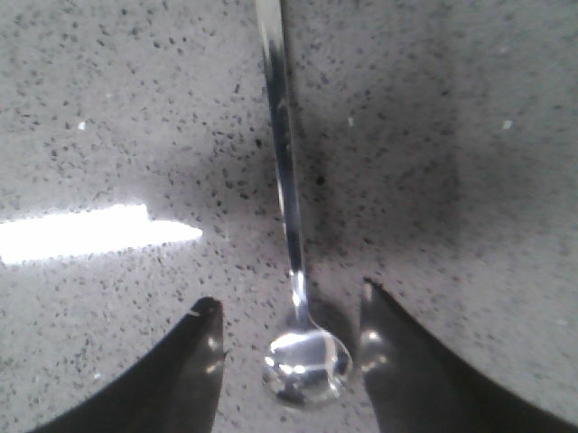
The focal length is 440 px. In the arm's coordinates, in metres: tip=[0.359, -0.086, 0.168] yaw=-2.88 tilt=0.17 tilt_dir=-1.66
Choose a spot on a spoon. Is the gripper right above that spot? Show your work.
Spoon: pixel (308, 361)
Spot straight below the gripper: (286, 258)
Gap right in the picture ≈ 0.007 m
Gap up in the picture ≈ -0.045 m
Picture right, in the arm's axes = (cos(yaw), sin(yaw)) = (cos(-2.88), sin(-2.88)) = (-0.966, -0.259)
Picture up, in the arm's axes = (-sin(yaw), cos(yaw)) = (0.259, -0.966)
Move = gap right · picture right + gap up · picture up = 0.007 · (-0.966, -0.259) + (-0.045) · (0.259, -0.966) = (-0.018, 0.042) m
Goal = tip + move = (0.359, -0.086) + (-0.018, 0.042) = (0.341, -0.044) m
Length of the move = √((-0.018)² + 0.042²) = 0.046 m
Lined up (within 0.02 m)? 0.046 ≥ 0.02, so no
